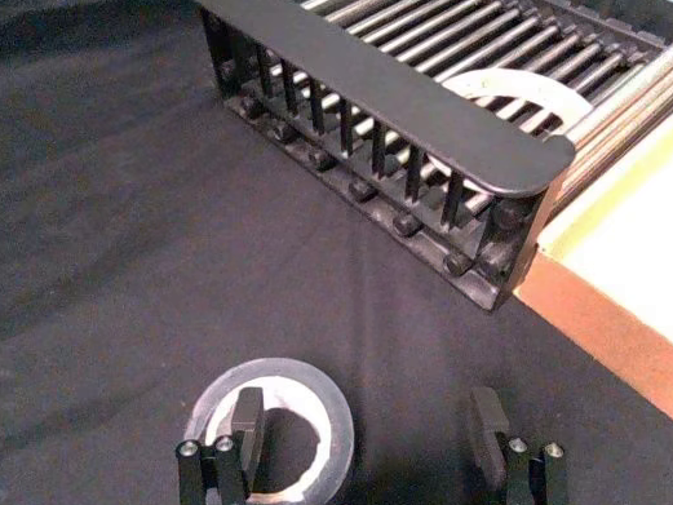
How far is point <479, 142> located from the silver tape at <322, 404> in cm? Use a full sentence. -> The actual distance between point <479, 142> and the silver tape at <322, 404> is close to 10.8 cm.
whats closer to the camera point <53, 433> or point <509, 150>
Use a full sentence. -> Checking point <53, 433> against point <509, 150>, the one with less depth is point <509, 150>.
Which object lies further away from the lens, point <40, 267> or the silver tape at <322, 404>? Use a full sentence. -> Ranking point <40, 267> and the silver tape at <322, 404> by depth, the farther comes out as point <40, 267>.
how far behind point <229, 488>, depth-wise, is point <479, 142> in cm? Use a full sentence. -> Compared with point <229, 488>, point <479, 142> is farther from the lens by 2.2 cm.
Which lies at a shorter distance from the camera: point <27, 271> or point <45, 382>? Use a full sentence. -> Between point <27, 271> and point <45, 382>, the one more in the foreground is point <45, 382>.
